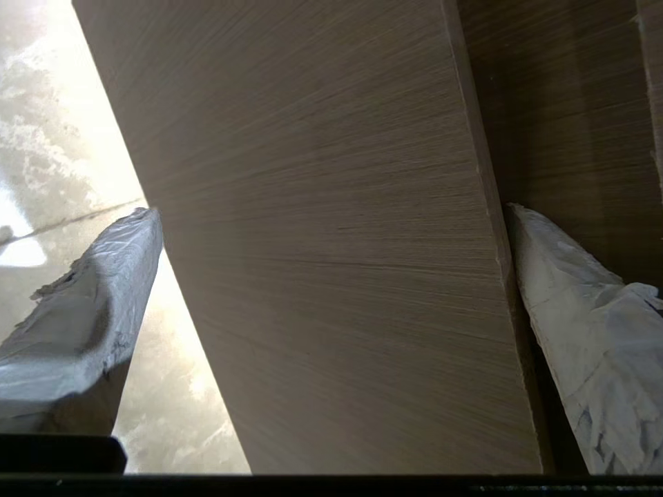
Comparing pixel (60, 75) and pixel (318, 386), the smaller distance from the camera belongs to pixel (318, 386).
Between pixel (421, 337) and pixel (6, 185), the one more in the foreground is pixel (421, 337).
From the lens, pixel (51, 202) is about 44.1 centimetres away.
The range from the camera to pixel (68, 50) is 45.0 centimetres.
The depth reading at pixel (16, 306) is 42.3 centimetres.
